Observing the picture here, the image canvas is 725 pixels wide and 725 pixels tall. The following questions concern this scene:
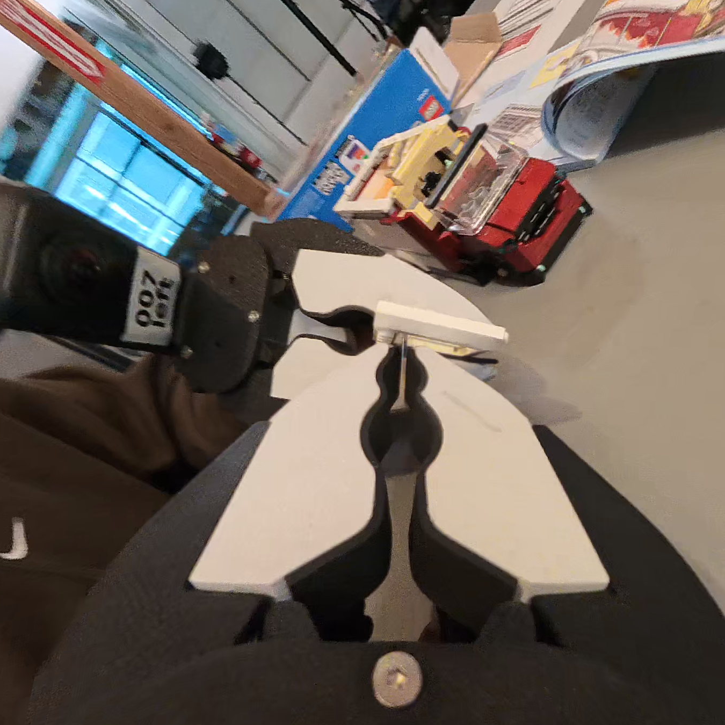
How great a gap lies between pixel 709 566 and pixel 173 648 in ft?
0.410

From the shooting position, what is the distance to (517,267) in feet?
0.690

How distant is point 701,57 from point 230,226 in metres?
5.049

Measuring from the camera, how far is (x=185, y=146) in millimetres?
2738

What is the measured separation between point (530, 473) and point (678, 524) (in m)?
0.072

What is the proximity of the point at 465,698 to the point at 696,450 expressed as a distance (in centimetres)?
11.5

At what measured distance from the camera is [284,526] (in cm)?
7.3

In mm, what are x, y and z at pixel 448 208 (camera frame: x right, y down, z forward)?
(46, -76, 216)

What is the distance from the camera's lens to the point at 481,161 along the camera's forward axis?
0.699ft

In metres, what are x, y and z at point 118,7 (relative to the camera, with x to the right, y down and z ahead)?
(-2.508, -3.751, 5.120)

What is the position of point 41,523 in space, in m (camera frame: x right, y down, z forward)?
(-0.186, 0.097, 0.277)

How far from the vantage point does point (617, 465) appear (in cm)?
13.4

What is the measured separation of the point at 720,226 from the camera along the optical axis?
0.486 feet

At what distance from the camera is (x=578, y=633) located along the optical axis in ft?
0.175

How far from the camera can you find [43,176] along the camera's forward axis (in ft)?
14.492

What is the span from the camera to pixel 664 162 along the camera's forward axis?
7.35 inches
